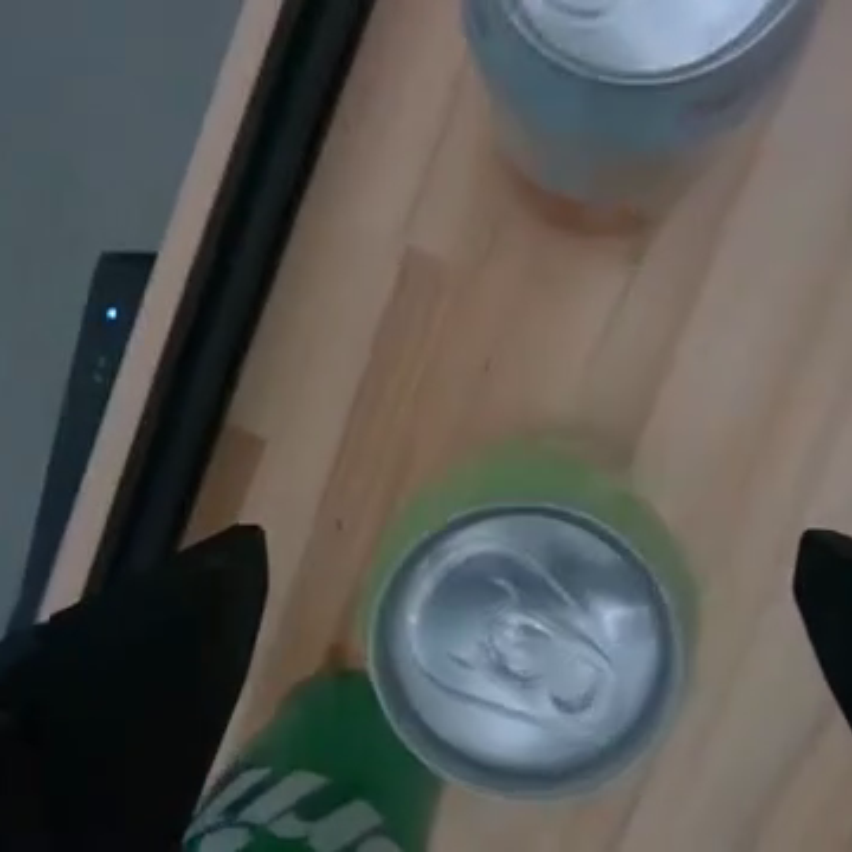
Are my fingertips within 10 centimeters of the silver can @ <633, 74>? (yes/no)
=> yes
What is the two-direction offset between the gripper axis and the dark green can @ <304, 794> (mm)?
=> The sideways and vertical offset from the gripper's axis to the dark green can @ <304, 794> is 49 millimeters left and 83 millimeters down.
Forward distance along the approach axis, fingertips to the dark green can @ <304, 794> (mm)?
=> The dark green can @ <304, 794>: 41 millimeters.
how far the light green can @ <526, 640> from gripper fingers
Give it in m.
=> About 0.023 meters from the light green can @ <526, 640>.
